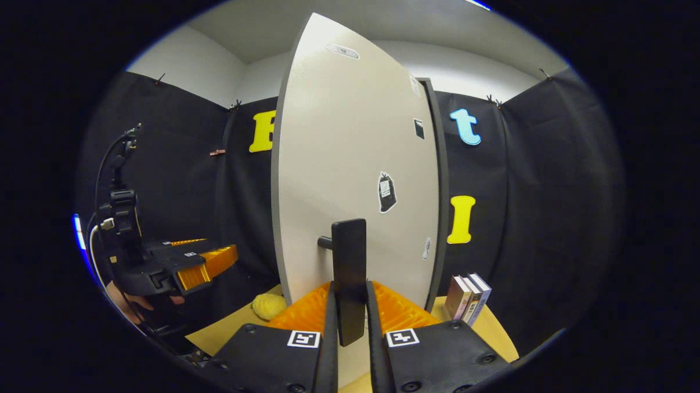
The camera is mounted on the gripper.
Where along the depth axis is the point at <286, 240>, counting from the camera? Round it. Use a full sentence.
From where the picture was taken, the point at <286, 240> is about 11 cm away.
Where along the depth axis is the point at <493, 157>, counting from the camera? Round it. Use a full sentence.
The point at <493, 157> has a depth from the camera of 70 cm.
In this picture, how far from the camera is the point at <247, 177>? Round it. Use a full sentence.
The depth of the point at <247, 177> is 86 cm.
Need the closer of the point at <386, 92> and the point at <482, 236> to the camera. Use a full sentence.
Depth-wise, of the point at <386, 92> and the point at <482, 236>, the nearer is the point at <386, 92>.
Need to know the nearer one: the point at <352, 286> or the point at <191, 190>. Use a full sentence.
Comparing how far the point at <352, 286> and the point at <191, 190> are from the camera, the nearer is the point at <352, 286>.
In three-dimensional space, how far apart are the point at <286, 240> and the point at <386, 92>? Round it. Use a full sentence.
A string stretched from the point at <286, 240> to the point at <386, 92> would measure 22 cm.
